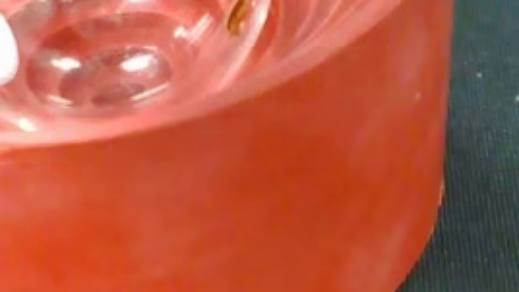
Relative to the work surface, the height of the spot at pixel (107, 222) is 3.3 cm.
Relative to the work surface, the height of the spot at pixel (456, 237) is 0.0 cm.
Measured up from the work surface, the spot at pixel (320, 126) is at 3.6 cm.
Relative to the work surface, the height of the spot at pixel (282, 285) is 1.5 cm.
